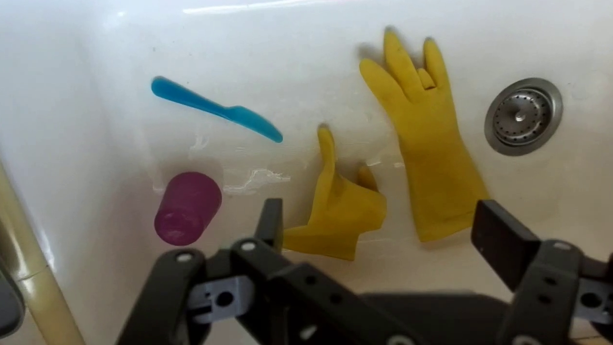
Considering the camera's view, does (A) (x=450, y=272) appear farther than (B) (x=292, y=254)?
Yes

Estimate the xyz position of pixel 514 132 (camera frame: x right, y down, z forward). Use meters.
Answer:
(0.296, -0.058, 0.503)

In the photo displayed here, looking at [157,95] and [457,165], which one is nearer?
[157,95]

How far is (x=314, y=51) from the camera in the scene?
0.433 meters

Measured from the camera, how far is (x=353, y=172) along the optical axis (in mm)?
504

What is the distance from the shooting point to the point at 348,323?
0.074m

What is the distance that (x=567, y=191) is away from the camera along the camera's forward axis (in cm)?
54.1

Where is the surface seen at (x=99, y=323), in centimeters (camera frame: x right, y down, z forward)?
(-23.7, 17.4, 40.9)

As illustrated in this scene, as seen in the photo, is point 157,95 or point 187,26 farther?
point 157,95

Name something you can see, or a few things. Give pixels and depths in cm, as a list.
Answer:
- blue plastic knife (217, 109): 45.2 cm
- purple cup (188, 208): 42.3 cm

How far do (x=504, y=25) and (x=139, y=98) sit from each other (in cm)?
45.8

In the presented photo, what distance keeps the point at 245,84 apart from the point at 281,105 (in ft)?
0.171

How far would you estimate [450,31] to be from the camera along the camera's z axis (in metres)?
0.434

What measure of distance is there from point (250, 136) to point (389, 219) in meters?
0.240

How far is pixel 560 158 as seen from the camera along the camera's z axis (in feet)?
1.709

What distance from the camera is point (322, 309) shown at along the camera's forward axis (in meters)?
0.081

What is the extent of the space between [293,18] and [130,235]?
0.351 meters

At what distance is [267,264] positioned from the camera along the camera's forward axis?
0.345 ft
